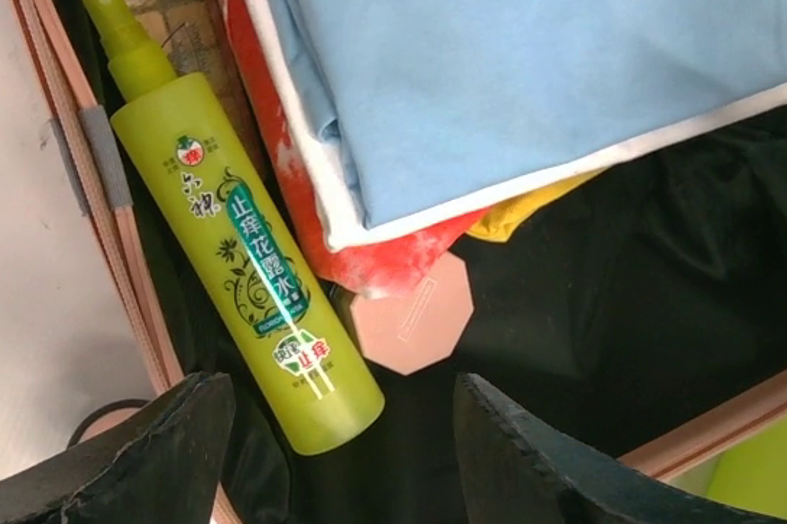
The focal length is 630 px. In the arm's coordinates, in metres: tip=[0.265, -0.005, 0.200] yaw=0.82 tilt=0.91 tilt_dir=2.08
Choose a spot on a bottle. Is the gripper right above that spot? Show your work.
Bottle: pixel (320, 390)
Where the gripper would land: (231, 343)
Error right in the image: about 0.037 m
Error up in the image: about -0.020 m
Image right, in the arm's axes = (cos(yaw), sin(yaw)) = (cos(0.82), sin(0.82)) = (0.682, 0.731)
Image up, in the arm's axes = (-sin(yaw), cos(yaw)) = (-0.731, 0.682)
Move = error right * image right + error up * image up = 0.037 * (0.682, 0.731) + (-0.020) * (-0.731, 0.682) = (0.040, 0.013) m
Target = tip + move = (0.265, -0.005) + (0.040, 0.013) = (0.305, 0.008) m
Length of the move = sqrt(0.040^2 + 0.013^2) = 0.042 m
Lined up (within 0.02 m)? 0.042 >= 0.02, so no
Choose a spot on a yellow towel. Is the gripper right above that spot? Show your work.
Yellow towel: pixel (495, 230)
Where the gripper would land: (231, 343)
Error right in the image: about 0.129 m
Error up in the image: about 0.054 m
Image right, in the arm's axes = (cos(yaw), sin(yaw)) = (cos(0.82), sin(0.82)) = (0.682, 0.731)
Image up, in the arm's axes = (-sin(yaw), cos(yaw)) = (-0.731, 0.682)
Move = error right * image right + error up * image up = 0.129 * (0.682, 0.731) + 0.054 * (-0.731, 0.682) = (0.049, 0.131) m
Target = tip + move = (0.265, -0.005) + (0.049, 0.131) = (0.314, 0.126) m
Length of the move = sqrt(0.049^2 + 0.131^2) = 0.140 m
Lined up (within 0.02 m)? 0.140 >= 0.02, so no
